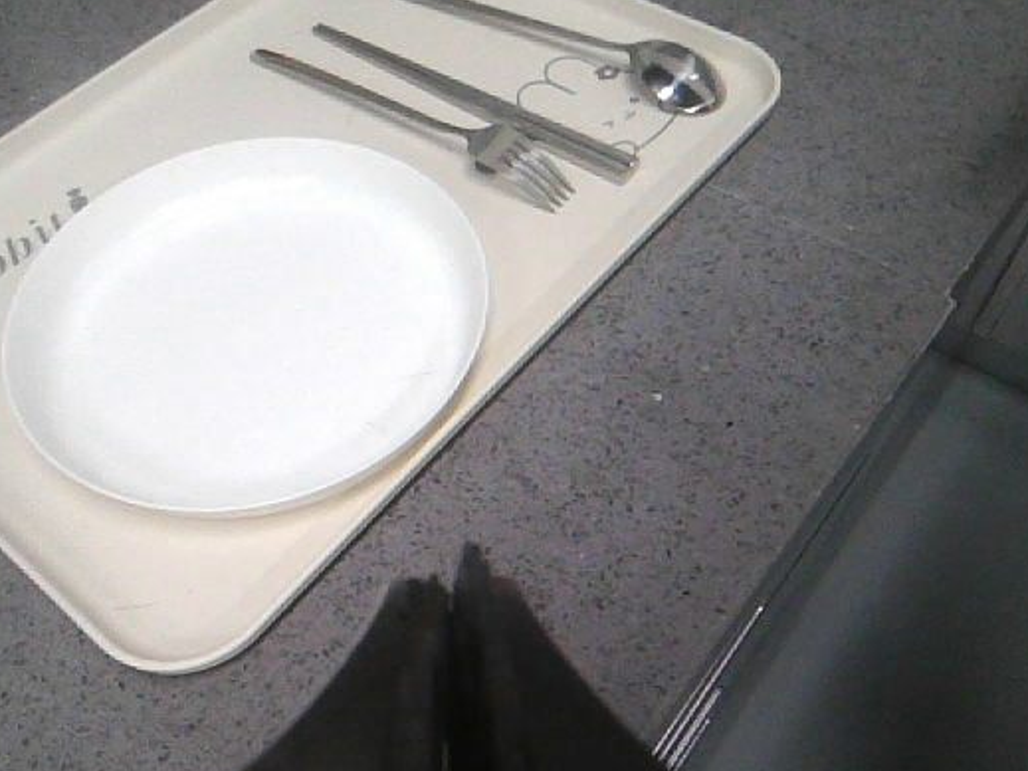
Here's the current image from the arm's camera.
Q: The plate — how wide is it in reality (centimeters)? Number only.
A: 18.4
